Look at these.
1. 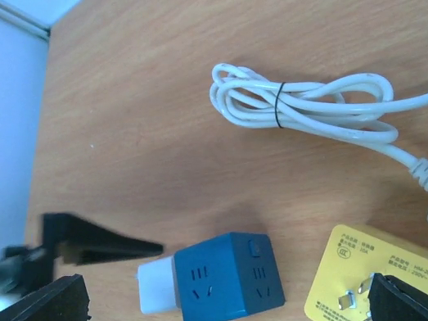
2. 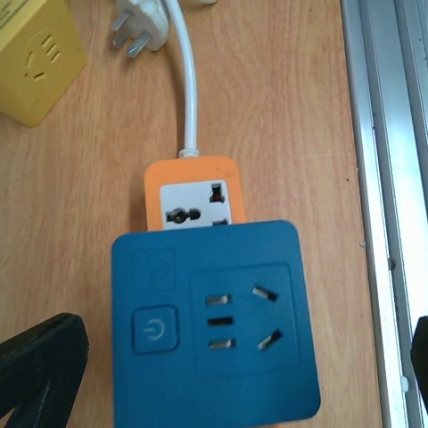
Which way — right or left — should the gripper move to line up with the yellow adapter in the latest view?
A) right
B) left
B) left

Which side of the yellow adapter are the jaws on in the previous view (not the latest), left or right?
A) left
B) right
A) left

